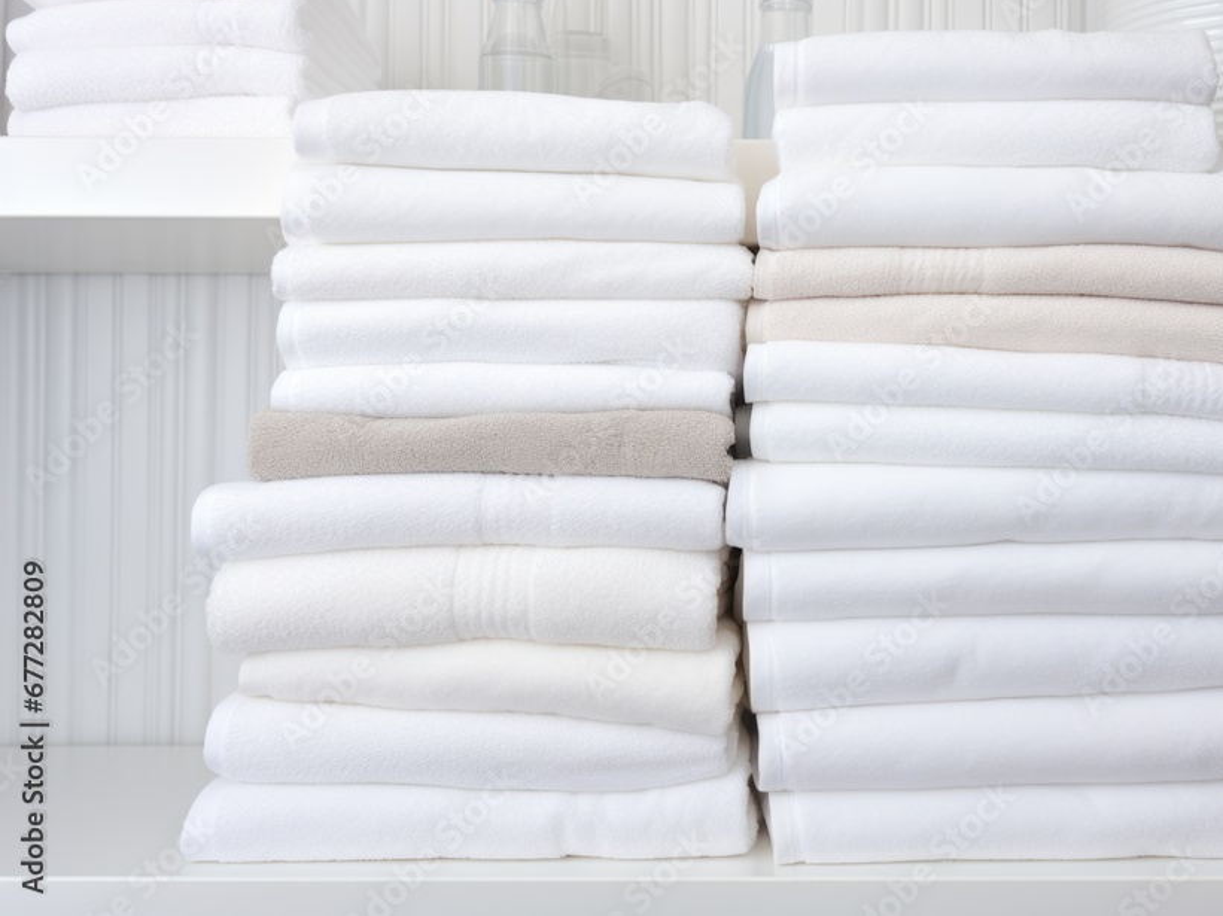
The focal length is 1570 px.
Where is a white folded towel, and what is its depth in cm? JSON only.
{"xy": [1059, 821], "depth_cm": 92.8}
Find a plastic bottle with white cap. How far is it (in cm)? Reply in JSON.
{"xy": [776, 29], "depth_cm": 110.9}
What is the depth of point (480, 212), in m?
0.949
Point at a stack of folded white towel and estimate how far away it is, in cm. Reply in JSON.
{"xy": [1013, 462], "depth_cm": 93.7}
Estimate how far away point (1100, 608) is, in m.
0.937
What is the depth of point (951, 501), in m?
0.927
